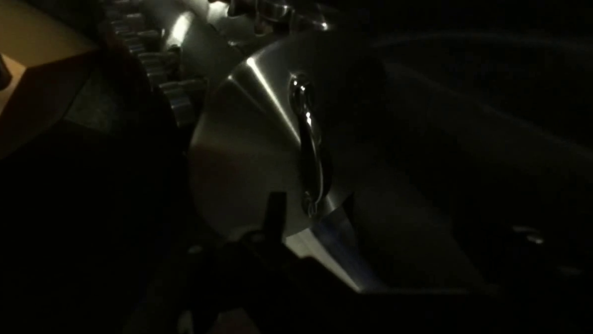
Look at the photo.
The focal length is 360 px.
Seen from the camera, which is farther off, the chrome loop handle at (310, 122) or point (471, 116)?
Point (471, 116) is deeper.
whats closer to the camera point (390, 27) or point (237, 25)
point (237, 25)
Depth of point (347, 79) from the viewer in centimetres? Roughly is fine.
Its depth is about 27 cm.
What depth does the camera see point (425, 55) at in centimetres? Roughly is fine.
47 cm or so.
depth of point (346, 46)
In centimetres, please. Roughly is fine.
Around 26 cm.
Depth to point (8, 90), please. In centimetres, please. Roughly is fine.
Point (8, 90) sits about 26 cm away.
